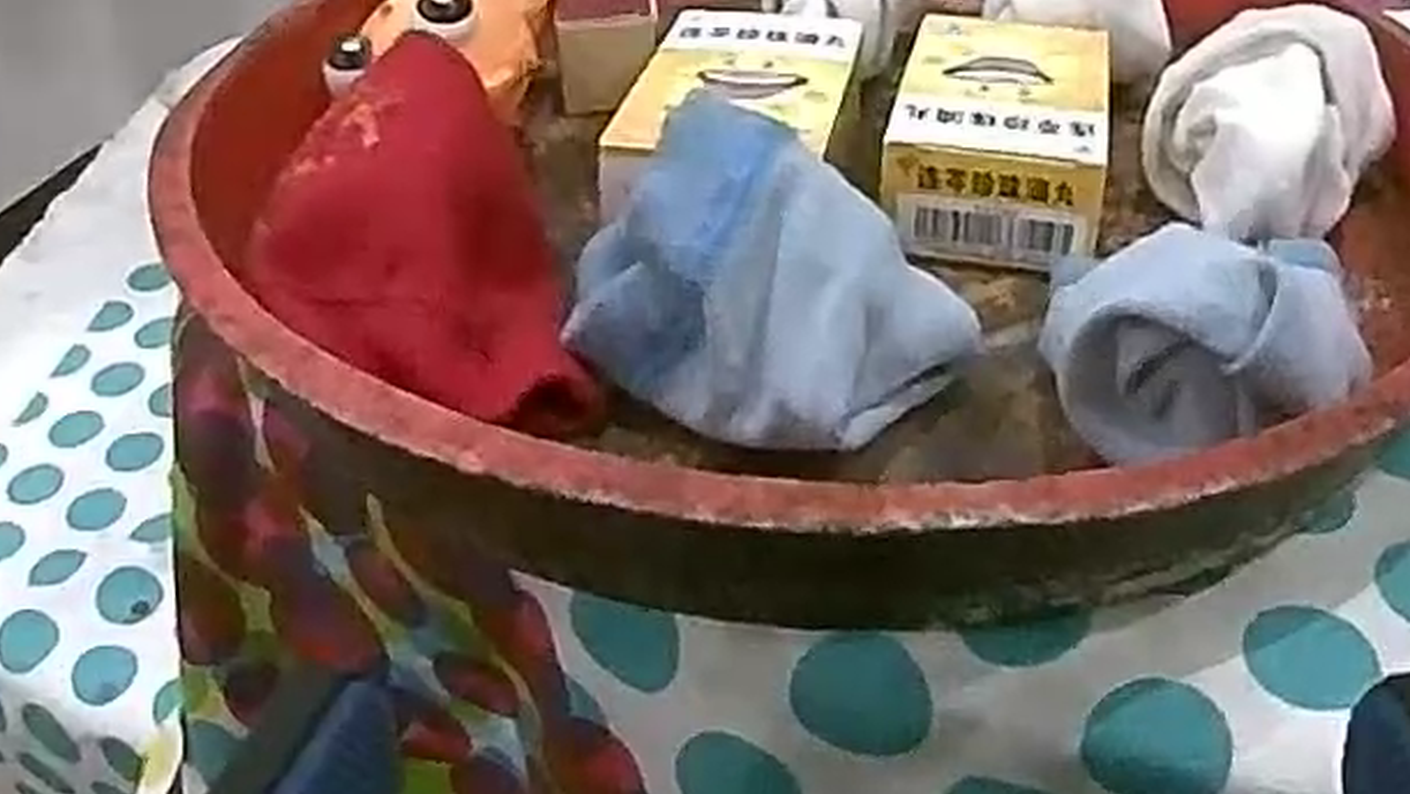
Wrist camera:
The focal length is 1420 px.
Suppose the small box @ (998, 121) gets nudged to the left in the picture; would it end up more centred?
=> yes
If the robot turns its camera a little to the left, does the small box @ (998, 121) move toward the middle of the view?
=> no
